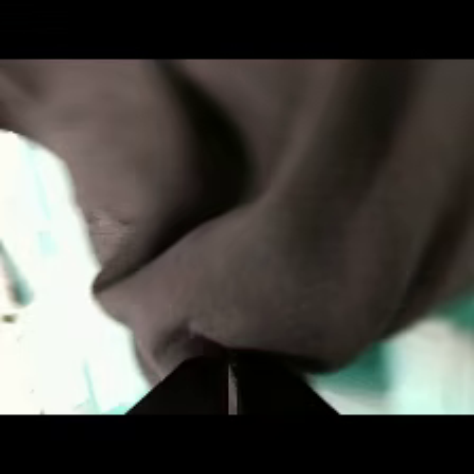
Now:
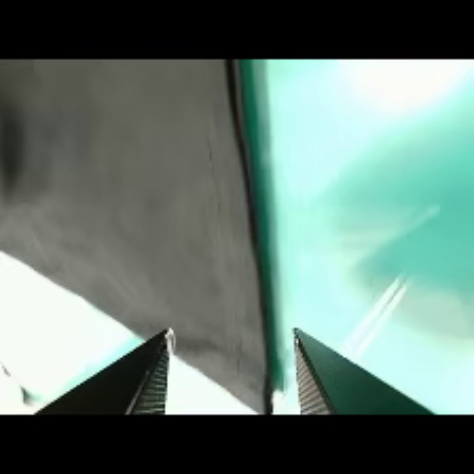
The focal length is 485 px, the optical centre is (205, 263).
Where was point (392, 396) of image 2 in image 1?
on the gripper
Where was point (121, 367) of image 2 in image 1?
on the gripper
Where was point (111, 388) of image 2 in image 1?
on the gripper
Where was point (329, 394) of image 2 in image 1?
on the gripper
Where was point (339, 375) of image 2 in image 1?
on the gripper
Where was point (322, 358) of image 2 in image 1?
on the gripper
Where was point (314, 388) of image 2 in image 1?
on the gripper
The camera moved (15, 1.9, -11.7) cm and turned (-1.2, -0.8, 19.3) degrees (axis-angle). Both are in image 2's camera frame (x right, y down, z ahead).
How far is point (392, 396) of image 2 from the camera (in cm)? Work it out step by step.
Match in image 1: it moves with the camera, so can't triangulate
Depth: about 13.1 cm
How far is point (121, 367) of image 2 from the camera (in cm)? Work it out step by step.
Match in image 1: it moves with the camera, so can't triangulate
Depth: about 15.9 cm
